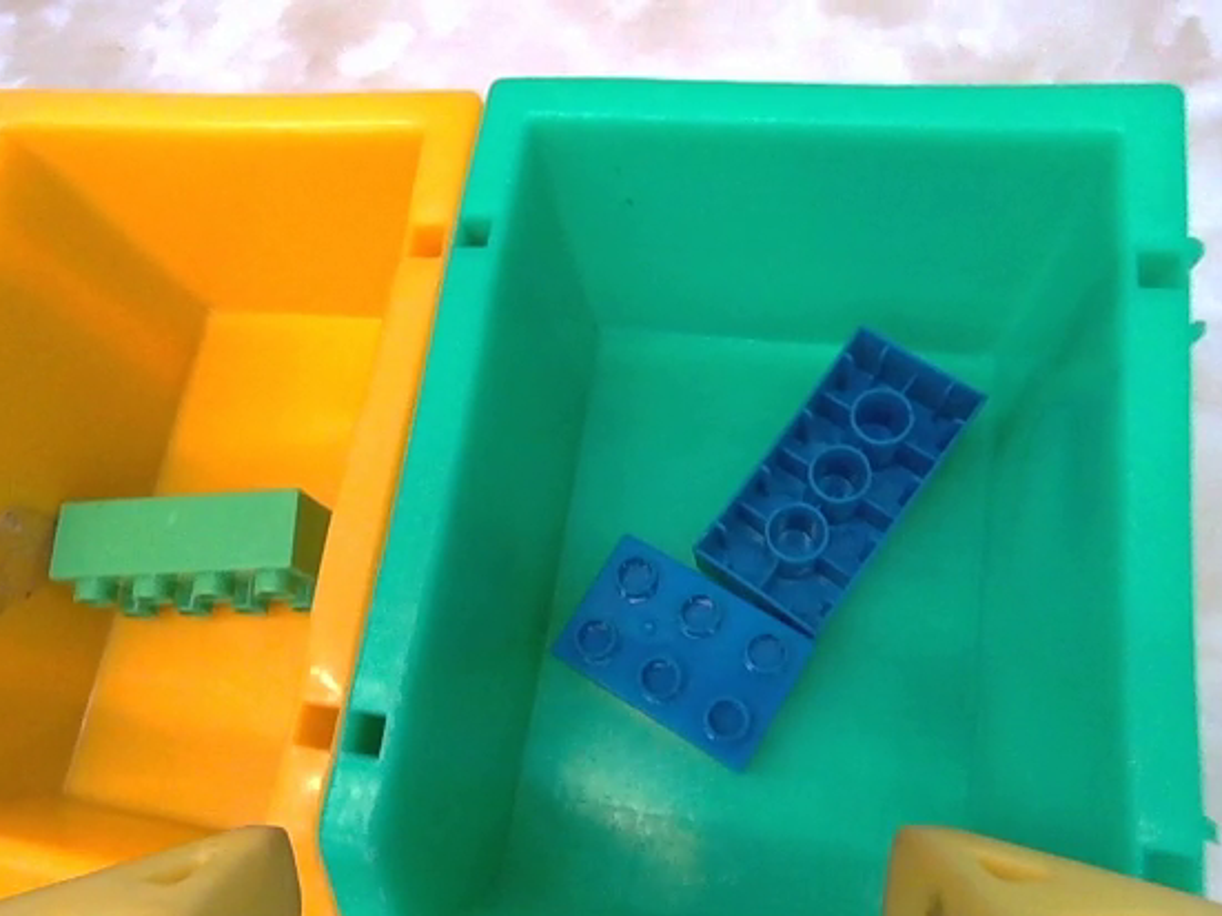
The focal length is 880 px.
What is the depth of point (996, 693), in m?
0.177
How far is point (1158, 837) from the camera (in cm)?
11.3
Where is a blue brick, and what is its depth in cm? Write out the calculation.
Pixel: (815, 511)
Opposite edges: (750, 598), (923, 362)
Apparent size = √((923 − 750)² + (598 − 362)²) = 293 px
Actual size ≈ 6.5 cm
Depth = focal length × actual size ÷ apparent size = 880 × 6.5 ÷ 293 = 19.5 cm
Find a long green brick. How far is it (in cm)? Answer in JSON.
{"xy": [242, 548], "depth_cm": 20.1}
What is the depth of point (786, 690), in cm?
18.0
